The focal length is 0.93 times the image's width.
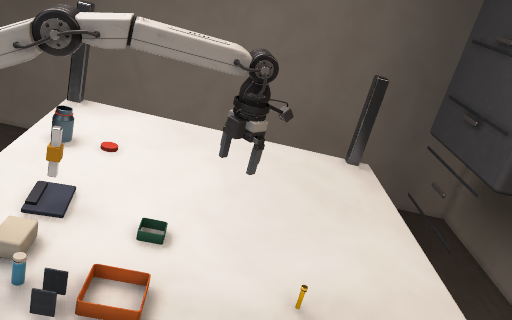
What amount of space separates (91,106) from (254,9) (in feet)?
5.954

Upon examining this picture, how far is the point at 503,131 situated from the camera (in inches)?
93.07

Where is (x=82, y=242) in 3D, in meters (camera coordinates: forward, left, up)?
(1.000, 0.364, -0.173)

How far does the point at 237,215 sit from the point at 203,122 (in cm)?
233.4

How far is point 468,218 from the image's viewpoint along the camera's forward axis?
358.8cm

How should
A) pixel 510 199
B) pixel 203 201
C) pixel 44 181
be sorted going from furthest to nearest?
pixel 510 199
pixel 203 201
pixel 44 181

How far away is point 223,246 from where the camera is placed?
44.09 inches

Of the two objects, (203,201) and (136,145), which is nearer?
(203,201)

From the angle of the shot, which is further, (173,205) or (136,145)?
(136,145)

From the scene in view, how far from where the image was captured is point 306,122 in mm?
3568

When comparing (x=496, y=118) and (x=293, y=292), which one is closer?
(x=293, y=292)

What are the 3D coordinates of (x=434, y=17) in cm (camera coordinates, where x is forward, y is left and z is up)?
(330.2, -123.5, 98.6)

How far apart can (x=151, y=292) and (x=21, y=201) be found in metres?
0.404

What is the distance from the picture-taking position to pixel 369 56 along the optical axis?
339.2cm

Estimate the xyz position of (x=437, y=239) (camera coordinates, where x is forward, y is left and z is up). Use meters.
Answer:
(3.548, -1.350, -0.591)

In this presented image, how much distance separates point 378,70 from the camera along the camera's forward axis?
3.433 meters

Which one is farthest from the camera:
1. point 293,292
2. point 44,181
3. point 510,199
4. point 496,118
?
point 510,199

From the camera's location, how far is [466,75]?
9.357ft

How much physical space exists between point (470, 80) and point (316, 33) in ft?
3.506

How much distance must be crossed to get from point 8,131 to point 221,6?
5.739 feet

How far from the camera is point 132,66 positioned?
132.42 inches

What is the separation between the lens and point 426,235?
3.564 meters

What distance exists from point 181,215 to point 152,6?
2.384 metres
